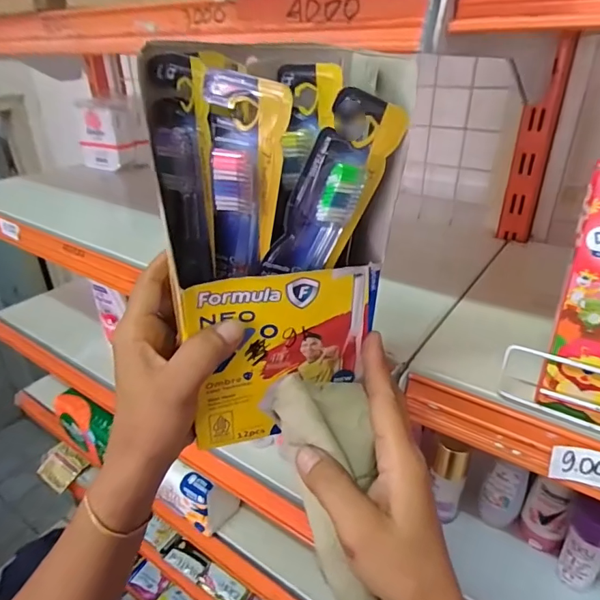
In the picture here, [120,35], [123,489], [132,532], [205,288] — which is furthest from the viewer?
[120,35]

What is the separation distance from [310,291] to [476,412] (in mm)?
168

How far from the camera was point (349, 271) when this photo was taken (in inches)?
9.93

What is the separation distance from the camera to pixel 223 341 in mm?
240

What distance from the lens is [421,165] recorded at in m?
0.66

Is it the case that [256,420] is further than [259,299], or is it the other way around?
[256,420]

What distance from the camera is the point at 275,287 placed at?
24.4cm

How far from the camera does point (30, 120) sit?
1576mm

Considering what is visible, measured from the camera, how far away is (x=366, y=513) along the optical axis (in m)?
0.22

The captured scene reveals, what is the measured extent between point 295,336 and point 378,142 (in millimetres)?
118

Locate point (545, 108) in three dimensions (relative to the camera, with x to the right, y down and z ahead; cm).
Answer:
(28.4, -22.2, 51.7)

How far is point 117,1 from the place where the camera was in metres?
0.38

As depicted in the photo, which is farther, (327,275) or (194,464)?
(194,464)

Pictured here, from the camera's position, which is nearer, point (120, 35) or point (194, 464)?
point (120, 35)

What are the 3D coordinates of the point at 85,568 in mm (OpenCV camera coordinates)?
(-132, 166, 275)

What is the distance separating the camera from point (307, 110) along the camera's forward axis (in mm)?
237

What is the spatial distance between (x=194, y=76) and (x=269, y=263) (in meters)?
0.10

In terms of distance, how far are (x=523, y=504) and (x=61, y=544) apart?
43.6cm

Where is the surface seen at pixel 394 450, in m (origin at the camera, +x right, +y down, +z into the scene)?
(0.051, 0.081, 0.241)

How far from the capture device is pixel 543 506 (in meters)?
0.45

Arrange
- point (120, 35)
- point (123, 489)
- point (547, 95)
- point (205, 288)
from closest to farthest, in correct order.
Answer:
point (205, 288)
point (123, 489)
point (120, 35)
point (547, 95)

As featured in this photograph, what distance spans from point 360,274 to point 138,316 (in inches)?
5.28

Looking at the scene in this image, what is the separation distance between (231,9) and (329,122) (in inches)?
5.54
